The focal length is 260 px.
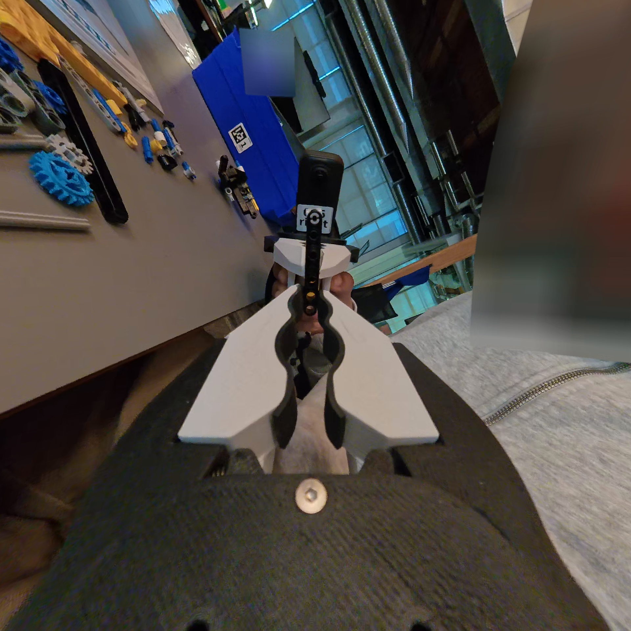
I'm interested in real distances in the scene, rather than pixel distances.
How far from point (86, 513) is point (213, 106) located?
0.60m

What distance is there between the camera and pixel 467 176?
3.86 meters

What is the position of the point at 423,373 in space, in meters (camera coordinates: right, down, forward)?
(0.034, 0.018, 0.082)

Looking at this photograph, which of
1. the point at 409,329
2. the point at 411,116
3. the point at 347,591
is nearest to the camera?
the point at 347,591

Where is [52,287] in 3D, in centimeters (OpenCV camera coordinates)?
(-9.5, -1.0, 9.5)

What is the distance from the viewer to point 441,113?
13.158 ft

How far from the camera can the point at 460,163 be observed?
3.91 m

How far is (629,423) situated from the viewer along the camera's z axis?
155mm

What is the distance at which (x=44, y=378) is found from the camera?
8.1 centimetres

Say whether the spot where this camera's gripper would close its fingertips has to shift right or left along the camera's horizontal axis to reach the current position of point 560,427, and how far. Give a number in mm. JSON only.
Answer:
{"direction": "right", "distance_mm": 156}

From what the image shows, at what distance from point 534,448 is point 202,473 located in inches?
7.97

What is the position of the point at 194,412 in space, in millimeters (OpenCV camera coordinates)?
(-32, 26, 70)

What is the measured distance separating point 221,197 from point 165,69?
7.15 inches

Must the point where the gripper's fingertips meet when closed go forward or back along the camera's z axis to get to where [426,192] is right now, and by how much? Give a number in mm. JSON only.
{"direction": "forward", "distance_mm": 4674}

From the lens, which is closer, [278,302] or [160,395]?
[160,395]

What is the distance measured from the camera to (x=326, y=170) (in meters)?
0.27

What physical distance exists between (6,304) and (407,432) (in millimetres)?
122

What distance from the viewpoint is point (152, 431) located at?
0.07 metres

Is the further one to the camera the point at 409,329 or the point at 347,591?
the point at 409,329

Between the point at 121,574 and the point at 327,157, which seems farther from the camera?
the point at 327,157

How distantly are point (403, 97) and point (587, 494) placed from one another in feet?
18.59

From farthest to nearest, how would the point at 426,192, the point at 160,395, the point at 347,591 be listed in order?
the point at 426,192 → the point at 160,395 → the point at 347,591

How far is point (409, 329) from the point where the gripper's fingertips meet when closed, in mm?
212

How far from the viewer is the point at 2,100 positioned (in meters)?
0.10

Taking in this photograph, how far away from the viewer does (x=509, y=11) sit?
6.283 ft

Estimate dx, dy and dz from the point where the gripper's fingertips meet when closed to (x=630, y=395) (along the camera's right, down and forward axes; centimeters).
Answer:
(19.9, 6.5, 1.5)

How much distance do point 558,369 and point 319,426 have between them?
0.615 ft
